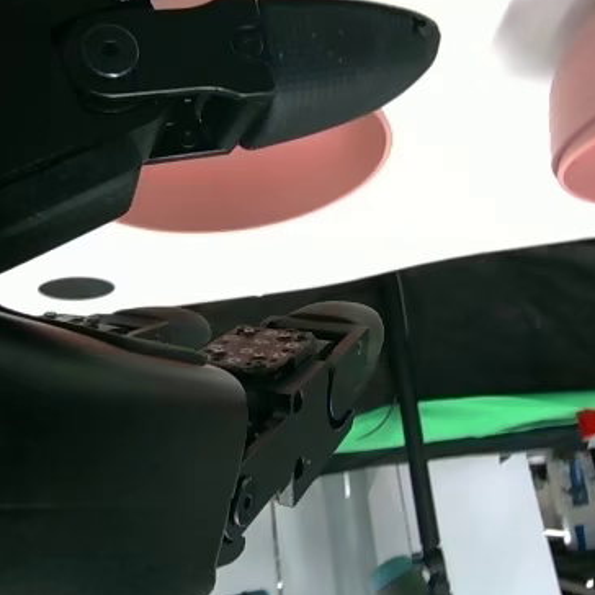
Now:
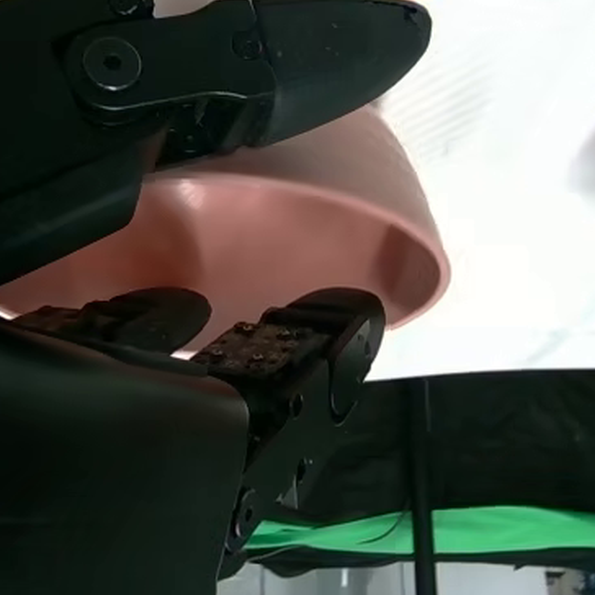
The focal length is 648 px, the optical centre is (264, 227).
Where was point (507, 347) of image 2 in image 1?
[460, 234]
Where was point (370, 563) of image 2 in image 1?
[368, 462]
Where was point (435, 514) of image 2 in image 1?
[420, 406]
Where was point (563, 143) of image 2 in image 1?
[469, 46]
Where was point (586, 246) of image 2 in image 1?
[505, 131]
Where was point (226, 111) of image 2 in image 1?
on the gripper
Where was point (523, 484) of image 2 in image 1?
[495, 370]
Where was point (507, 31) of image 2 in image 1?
out of view
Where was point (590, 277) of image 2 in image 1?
[515, 159]
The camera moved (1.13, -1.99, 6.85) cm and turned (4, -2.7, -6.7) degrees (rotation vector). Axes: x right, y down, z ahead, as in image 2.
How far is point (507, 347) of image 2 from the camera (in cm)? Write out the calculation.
Same point in image 1: (460, 234)
Lens distortion: small
With the camera's turn undone = (460, 234) rotated by (-4, 2.7, 6.7) degrees = (490, 305)
Disparity in y = 305 - 347 = -42 px
Pixels from centre = 305 - 227 = 78 px
Depth = (focal length · move down - pixels from centre · move ahead) / disparity = (648 · (-1.99) - 78 · 6.85) / (-42) = (-1289.52 - 534.3) / (-42) = -1823.82 / (-42) = 43.4 cm
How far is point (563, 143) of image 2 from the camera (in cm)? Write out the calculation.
Same point in image 1: (469, 46)
Lens distortion: small
With the camera's turn undone = (469, 46) rotated by (-4, 2.7, 6.7) degrees = (517, 118)
Disparity in x = 517 - 563 = -46 px
Pixels from centre = 517 - 264 = 253 px
Depth = (focal length · move right - pixels from centre · move ahead) / disparity = (648 · 1.13 - 253 · 6.85) / (-46) = (732.24 - 1733.05) / (-46) = -1000.81 / (-46) = 21.8 cm
